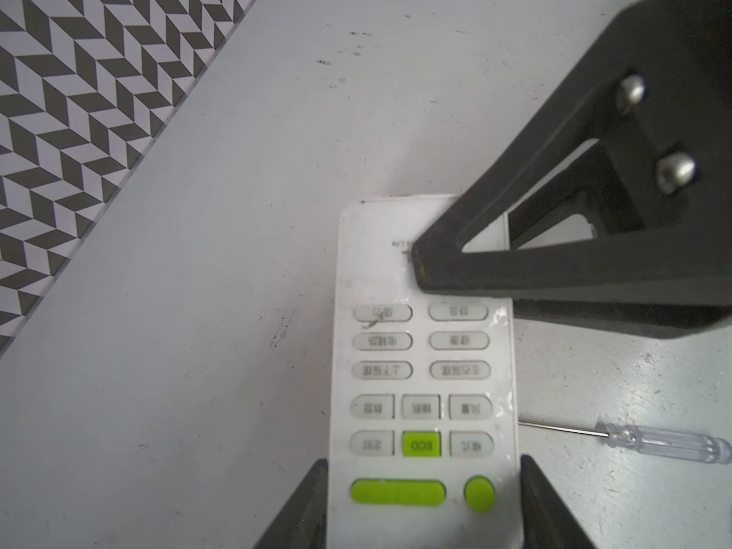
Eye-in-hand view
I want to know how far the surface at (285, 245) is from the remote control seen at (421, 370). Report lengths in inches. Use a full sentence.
The estimated distance from the remote control seen at (421, 370) to the surface at (285, 245) is 10.8 in.
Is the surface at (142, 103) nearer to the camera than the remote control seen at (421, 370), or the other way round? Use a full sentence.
Checking the remote control seen at (421, 370) against the surface at (142, 103), the one with less depth is the remote control seen at (421, 370).
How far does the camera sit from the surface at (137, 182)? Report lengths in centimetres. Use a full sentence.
The surface at (137, 182) is at a depth of 43.3 cm.
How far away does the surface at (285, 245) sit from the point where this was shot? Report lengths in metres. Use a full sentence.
Looking through the camera, the surface at (285, 245) is about 0.335 m away.
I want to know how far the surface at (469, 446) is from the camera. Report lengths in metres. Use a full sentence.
From where the picture was taken, the surface at (469, 446) is about 0.076 m away.
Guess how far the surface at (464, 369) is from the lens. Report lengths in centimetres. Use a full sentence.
The depth of the surface at (464, 369) is 8.0 cm.
